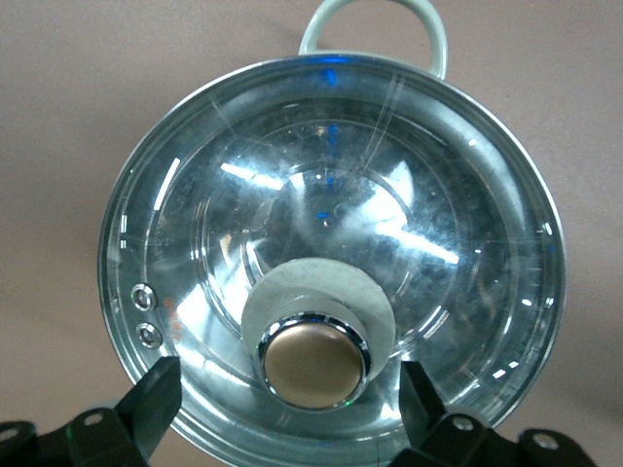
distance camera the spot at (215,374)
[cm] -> Roughly 21.3 centimetres from the viewpoint.
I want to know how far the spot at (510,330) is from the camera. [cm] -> It's 19.5 centimetres away.
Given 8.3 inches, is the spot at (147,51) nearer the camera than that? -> nope
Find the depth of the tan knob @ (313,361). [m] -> The depth is 0.131 metres.
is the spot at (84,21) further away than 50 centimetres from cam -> nope
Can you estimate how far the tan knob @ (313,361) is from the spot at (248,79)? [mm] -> My estimate is 122 millimetres.
